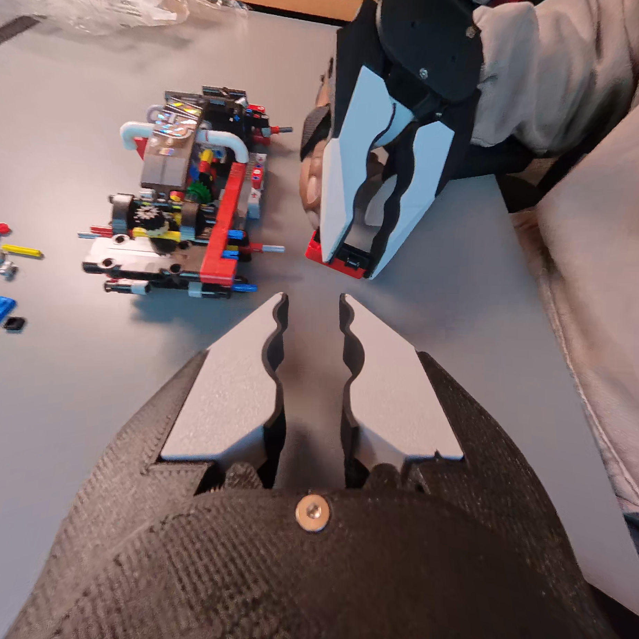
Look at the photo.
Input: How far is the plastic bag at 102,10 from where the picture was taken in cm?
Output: Roughly 30.4 cm
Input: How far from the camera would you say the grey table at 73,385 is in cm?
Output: Roughly 14.9 cm
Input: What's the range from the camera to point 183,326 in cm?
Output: Roughly 17.4 cm
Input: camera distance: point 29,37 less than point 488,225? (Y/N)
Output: N
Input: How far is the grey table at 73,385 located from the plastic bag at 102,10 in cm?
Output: Roughly 41.8 cm
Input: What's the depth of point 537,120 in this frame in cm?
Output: Roughly 28.3 cm
